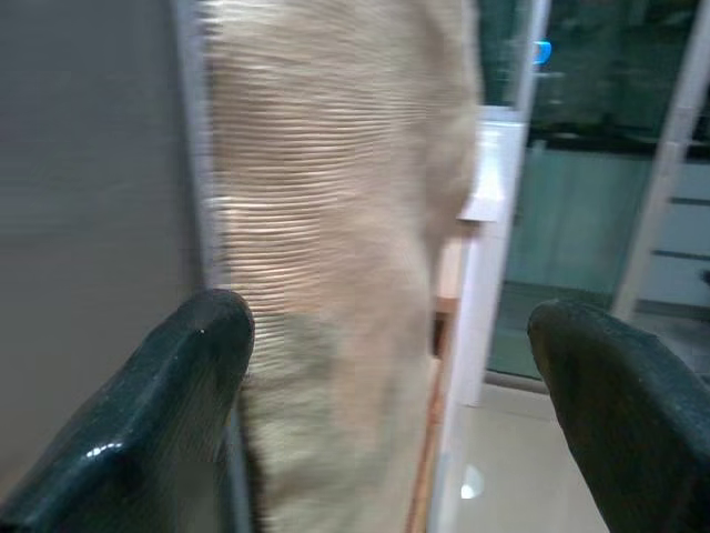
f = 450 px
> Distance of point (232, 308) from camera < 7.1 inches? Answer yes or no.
yes
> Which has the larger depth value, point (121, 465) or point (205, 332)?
point (205, 332)
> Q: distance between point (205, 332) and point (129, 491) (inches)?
1.1 inches
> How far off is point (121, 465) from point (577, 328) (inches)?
3.0 inches
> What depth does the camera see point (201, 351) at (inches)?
2.9 inches
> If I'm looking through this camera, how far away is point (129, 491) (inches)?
2.2 inches
